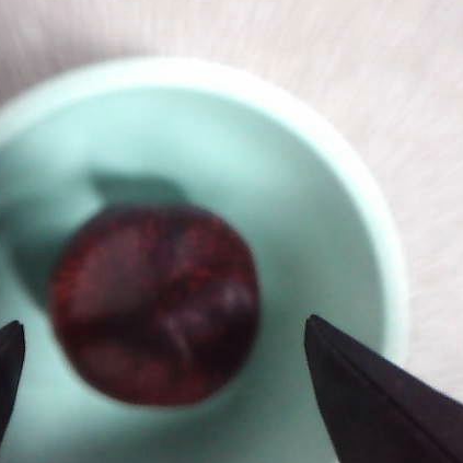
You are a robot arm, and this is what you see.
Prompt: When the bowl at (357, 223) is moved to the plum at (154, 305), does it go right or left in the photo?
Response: Left

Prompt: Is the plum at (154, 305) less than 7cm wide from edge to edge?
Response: Yes

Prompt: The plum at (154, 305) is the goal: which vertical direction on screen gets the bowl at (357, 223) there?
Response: Down

